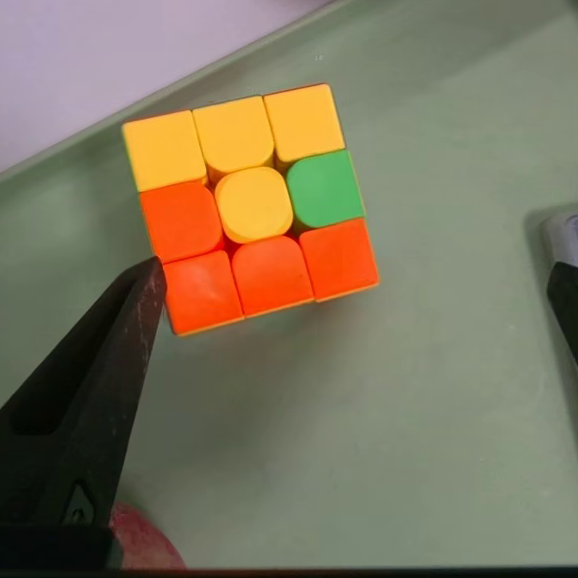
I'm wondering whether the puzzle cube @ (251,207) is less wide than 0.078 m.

yes

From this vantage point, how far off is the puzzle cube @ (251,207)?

Depth: 13.3 cm.

